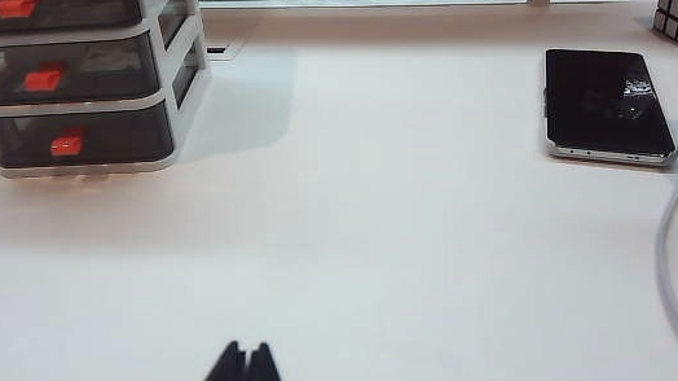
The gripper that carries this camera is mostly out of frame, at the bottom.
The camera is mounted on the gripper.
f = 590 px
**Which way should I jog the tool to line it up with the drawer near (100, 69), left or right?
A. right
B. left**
B.

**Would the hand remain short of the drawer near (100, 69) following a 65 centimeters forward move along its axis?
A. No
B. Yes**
A.

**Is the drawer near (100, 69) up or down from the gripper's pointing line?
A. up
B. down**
B.

